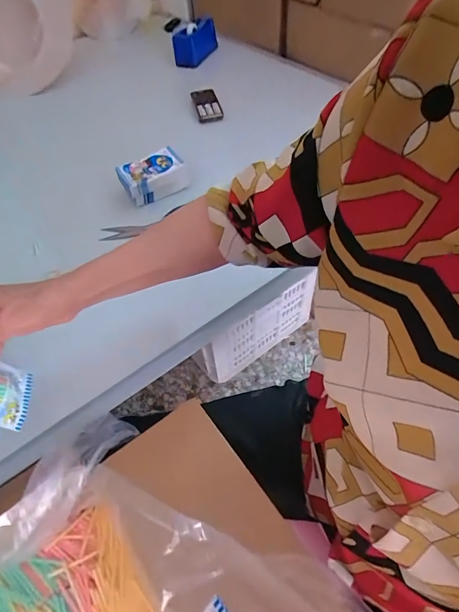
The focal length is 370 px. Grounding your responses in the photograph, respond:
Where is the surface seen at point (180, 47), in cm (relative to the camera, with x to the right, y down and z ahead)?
(-14.4, -74.9, 112.2)

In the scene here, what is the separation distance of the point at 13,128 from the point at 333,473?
1214 mm

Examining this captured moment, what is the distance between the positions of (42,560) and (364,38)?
1.427 meters

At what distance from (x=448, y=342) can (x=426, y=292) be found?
3.1 cm

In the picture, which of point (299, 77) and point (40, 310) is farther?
point (299, 77)

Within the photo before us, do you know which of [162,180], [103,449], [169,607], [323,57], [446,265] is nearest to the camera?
[446,265]

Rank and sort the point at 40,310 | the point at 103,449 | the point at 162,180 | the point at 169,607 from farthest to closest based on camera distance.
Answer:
the point at 162,180
the point at 103,449
the point at 40,310
the point at 169,607

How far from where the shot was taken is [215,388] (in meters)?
1.181

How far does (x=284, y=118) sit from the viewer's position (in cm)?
128.4

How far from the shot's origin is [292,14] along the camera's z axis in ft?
3.532

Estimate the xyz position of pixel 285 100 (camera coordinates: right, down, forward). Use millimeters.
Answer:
(176, -642, 1208)

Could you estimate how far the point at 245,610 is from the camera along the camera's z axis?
0.297 meters

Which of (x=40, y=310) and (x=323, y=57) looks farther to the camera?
(x=323, y=57)

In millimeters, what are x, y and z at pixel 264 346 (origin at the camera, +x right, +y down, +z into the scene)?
(113, 138, 1226)

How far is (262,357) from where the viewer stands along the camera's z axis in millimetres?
1237

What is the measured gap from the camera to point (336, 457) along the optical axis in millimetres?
339

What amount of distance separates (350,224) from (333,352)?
0.092 meters

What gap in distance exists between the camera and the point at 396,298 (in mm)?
240

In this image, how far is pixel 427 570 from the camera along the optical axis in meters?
0.240

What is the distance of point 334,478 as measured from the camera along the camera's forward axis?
33.2 centimetres

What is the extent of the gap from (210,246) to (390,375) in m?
0.239

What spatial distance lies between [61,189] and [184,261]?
105.3 centimetres

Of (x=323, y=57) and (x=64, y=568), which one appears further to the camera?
(x=323, y=57)
